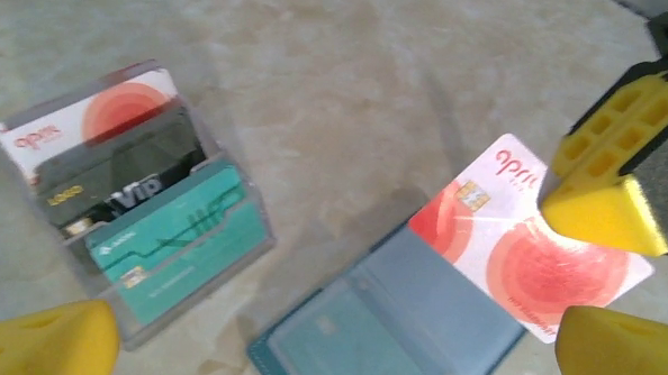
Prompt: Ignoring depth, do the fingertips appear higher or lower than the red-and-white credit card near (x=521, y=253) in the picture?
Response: The fingertips are lower in the picture.

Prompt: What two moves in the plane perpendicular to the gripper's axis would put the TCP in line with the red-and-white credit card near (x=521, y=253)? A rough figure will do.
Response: You'd move 7 centimeters to the right and 4 centimeters down.

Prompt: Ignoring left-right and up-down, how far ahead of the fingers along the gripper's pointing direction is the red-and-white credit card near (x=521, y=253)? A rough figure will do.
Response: Approx. 7 centimeters.

